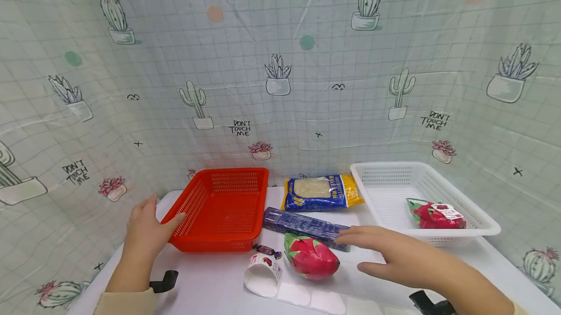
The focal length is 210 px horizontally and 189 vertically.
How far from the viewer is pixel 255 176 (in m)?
0.78

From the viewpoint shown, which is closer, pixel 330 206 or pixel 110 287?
pixel 110 287

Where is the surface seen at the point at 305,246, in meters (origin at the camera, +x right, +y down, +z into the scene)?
(0.064, 0.224, 0.485)

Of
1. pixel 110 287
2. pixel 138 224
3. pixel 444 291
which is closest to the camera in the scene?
pixel 444 291

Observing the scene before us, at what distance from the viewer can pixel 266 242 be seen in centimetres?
59.9

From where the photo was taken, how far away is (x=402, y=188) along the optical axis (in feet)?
2.52

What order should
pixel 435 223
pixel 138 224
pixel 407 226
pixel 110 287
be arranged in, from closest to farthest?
pixel 110 287
pixel 138 224
pixel 435 223
pixel 407 226

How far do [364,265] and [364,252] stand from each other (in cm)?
22.1

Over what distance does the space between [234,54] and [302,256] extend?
1.909ft

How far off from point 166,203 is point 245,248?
378mm

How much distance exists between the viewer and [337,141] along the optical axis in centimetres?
72.2

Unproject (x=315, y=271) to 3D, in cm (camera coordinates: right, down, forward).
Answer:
(8.0, 26.5, 44.8)

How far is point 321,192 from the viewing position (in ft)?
2.35

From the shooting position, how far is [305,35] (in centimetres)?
54.6

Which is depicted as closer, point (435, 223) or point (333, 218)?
point (435, 223)

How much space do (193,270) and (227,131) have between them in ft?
1.43

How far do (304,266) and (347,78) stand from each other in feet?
1.79

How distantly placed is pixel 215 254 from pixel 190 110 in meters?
0.46

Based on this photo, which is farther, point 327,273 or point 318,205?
point 318,205

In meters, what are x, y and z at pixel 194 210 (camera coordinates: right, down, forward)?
(-0.266, 0.189, 0.689)

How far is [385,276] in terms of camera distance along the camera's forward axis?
0.33m

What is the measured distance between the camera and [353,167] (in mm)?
746

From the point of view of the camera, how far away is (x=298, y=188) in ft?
2.45
